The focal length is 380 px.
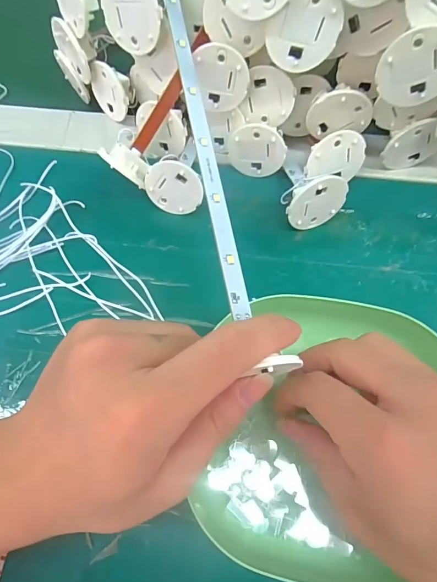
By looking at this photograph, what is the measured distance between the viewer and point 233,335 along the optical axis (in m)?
0.13

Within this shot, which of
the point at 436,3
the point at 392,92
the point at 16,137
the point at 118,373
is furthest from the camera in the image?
the point at 16,137

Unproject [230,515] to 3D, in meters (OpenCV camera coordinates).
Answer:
(0.006, 0.119, 0.189)

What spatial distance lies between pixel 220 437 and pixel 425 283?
0.18 meters

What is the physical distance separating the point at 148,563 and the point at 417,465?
146mm

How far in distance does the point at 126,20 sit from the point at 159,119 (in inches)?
2.13

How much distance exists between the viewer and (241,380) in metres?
0.15

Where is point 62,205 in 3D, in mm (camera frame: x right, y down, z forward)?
(-110, -59, 264)

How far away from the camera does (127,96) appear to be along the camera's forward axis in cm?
29.0

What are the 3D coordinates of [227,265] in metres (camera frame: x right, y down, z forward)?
(0.003, -0.011, 0.175)

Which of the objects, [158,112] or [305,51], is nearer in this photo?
[305,51]

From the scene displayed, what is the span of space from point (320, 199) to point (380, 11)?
96mm

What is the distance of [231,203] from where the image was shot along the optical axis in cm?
27.8

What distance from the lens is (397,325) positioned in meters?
0.22

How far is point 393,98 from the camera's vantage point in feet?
0.78

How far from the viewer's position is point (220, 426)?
0.15 m

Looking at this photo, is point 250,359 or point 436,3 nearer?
point 250,359

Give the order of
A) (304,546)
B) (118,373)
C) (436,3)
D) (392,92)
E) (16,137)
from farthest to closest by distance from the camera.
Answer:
1. (16,137)
2. (392,92)
3. (436,3)
4. (304,546)
5. (118,373)

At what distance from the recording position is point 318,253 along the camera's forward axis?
0.26m

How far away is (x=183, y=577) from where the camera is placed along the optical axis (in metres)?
0.18

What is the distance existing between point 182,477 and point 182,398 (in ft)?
0.14

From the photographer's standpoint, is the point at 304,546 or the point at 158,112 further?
the point at 158,112

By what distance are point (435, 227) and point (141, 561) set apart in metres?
0.28
